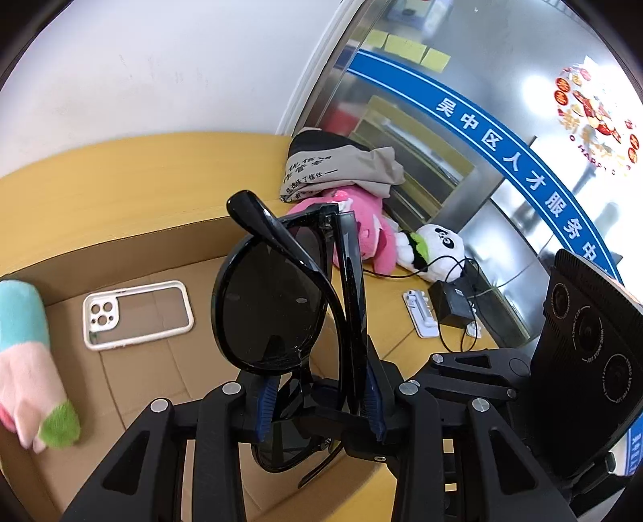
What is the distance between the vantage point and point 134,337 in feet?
0.698

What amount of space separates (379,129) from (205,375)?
76.2 cm

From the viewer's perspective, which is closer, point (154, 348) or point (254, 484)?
point (254, 484)

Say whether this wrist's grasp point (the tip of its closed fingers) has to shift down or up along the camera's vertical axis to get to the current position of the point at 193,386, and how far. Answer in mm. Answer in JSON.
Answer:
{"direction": "down", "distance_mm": 82}

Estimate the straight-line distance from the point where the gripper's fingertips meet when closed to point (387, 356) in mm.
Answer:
273

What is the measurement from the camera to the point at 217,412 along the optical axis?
0.063m

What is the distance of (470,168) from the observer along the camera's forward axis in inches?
19.71

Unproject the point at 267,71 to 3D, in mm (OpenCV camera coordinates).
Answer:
(-147, -597, 527)

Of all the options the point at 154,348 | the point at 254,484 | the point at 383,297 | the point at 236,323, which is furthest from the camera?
the point at 383,297

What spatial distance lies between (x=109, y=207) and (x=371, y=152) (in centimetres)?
50.6

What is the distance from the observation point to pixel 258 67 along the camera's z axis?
1.634 feet

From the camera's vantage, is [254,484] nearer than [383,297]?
Yes

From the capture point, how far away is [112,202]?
0.303m

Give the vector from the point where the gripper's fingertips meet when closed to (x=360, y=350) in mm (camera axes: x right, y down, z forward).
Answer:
(16, -6, -40)

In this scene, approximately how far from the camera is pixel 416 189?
63.5cm

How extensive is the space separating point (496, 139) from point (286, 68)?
61.9 cm

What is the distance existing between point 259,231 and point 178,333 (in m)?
0.237

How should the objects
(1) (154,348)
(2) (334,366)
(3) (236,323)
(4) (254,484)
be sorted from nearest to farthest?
1. (3) (236,323)
2. (4) (254,484)
3. (1) (154,348)
4. (2) (334,366)

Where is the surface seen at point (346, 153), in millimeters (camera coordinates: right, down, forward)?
(60, -264, 484)

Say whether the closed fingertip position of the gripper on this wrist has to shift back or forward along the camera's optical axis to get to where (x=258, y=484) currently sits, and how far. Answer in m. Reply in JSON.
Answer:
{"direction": "forward", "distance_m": 0.050}

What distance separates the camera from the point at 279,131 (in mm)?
755

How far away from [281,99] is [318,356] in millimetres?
761

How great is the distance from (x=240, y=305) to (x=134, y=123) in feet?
2.211

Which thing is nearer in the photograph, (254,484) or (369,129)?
(254,484)

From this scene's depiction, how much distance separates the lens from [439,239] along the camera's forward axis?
50.8cm

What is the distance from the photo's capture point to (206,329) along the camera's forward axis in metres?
0.266

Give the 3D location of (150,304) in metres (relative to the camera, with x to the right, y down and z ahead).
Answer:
(-0.199, 0.033, 0.245)
